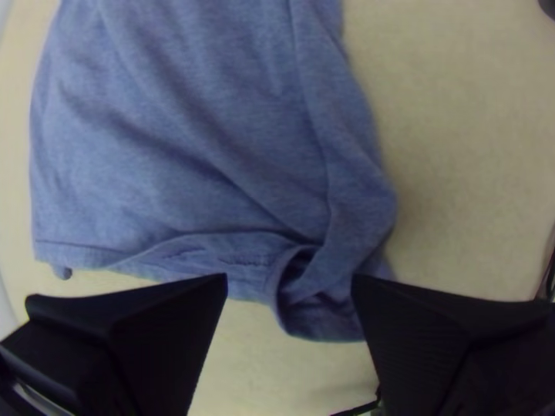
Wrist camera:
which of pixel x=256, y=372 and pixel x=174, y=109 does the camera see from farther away pixel x=256, y=372
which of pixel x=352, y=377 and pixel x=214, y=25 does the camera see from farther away pixel x=352, y=377
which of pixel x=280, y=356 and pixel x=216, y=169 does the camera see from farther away pixel x=280, y=356
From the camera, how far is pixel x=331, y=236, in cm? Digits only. 12.6
